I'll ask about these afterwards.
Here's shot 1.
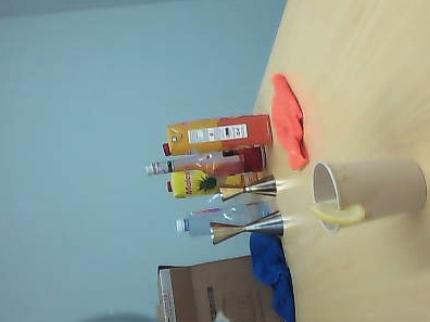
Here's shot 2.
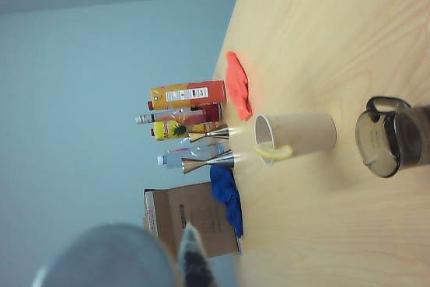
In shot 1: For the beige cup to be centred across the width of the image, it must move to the left.
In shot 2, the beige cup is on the right.
